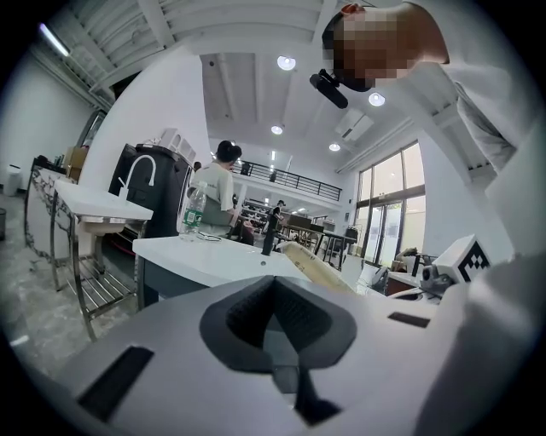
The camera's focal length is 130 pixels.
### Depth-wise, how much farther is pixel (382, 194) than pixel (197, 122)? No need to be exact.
Estimated 165 cm.

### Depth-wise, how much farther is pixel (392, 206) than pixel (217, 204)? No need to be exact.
Estimated 276 cm.

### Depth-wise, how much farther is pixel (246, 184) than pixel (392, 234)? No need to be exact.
Estimated 265 cm.

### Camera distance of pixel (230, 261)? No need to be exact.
The camera is 36 cm from pixel (230, 261).

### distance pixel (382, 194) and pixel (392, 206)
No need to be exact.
Just about 66 cm.

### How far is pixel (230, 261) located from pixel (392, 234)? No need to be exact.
I get 523 cm.

